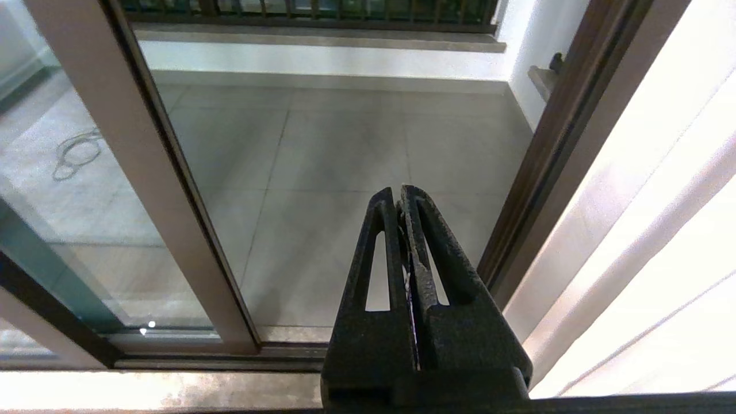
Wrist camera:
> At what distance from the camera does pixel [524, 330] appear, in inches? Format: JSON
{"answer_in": 28.2}
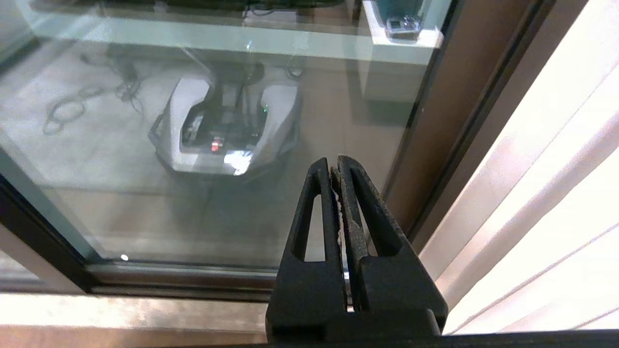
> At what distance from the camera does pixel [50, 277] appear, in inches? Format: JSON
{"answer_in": 41.9}
